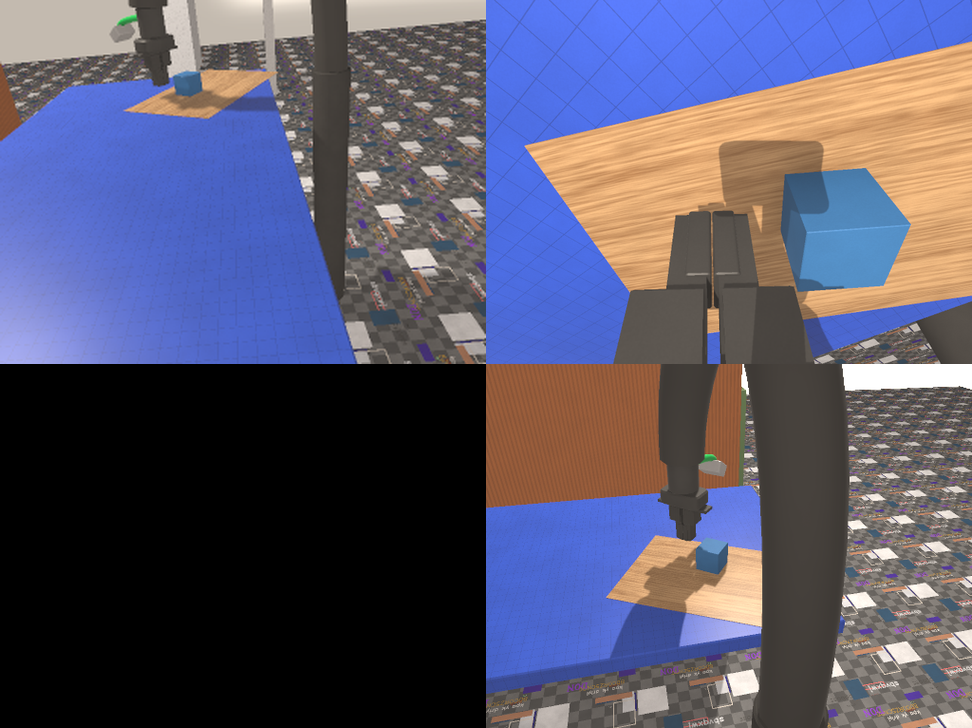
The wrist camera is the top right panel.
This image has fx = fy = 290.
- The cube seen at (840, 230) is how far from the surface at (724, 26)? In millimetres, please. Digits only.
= 98
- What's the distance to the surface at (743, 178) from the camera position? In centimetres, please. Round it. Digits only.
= 16
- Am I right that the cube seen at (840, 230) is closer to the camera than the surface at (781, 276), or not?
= yes
